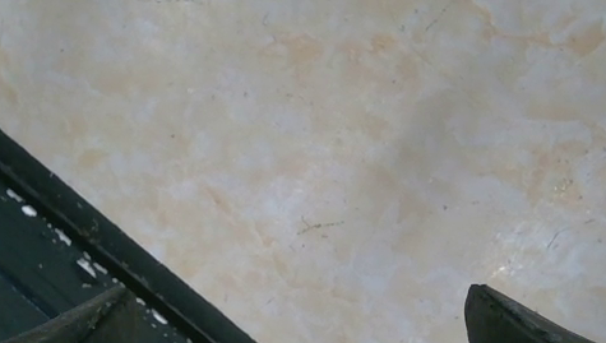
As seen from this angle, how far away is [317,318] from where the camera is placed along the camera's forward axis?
36.8 cm

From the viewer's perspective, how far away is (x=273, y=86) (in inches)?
13.90

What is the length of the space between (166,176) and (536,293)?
0.252 m

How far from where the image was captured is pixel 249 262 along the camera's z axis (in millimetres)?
375

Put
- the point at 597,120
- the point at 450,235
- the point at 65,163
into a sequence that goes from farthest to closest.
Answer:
the point at 65,163 → the point at 450,235 → the point at 597,120

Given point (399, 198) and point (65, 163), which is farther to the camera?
point (65, 163)

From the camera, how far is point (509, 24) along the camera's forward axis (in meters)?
0.314

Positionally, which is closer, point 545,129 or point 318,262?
point 545,129

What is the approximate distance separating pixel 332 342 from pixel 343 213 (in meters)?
0.091

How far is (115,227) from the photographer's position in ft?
1.331

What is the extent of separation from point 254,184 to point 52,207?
0.167 meters

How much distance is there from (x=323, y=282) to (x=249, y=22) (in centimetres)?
17.3

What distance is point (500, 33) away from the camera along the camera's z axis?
0.315 meters

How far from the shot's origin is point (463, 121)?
12.87 inches

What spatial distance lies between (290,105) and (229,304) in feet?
0.475

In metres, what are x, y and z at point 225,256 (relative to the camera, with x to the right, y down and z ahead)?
(-0.054, 0.059, 0.379)

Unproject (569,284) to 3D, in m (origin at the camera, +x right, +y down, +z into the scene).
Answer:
(0.161, 0.069, 0.323)

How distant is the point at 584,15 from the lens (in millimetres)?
303

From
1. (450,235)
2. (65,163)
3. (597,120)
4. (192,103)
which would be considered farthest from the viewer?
(65,163)

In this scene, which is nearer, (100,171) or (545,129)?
(545,129)

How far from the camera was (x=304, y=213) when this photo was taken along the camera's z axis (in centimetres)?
36.0

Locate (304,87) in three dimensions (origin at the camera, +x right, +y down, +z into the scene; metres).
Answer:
(0.001, -0.051, 0.348)

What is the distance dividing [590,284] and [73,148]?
35.3 centimetres
